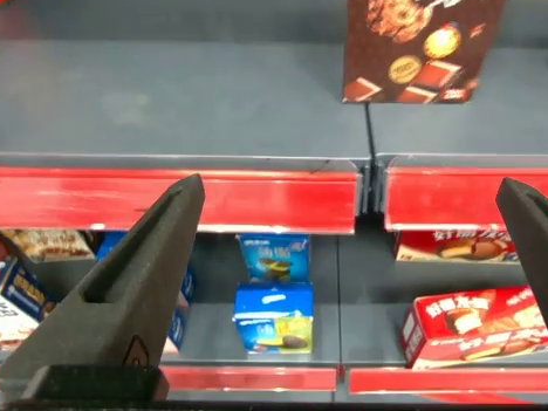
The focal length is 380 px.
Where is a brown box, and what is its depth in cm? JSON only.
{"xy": [423, 31], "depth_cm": 22.1}
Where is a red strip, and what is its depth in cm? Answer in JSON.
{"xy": [440, 198], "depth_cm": 22.9}
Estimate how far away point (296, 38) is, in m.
0.329
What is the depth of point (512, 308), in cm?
46.6
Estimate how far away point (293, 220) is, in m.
0.239
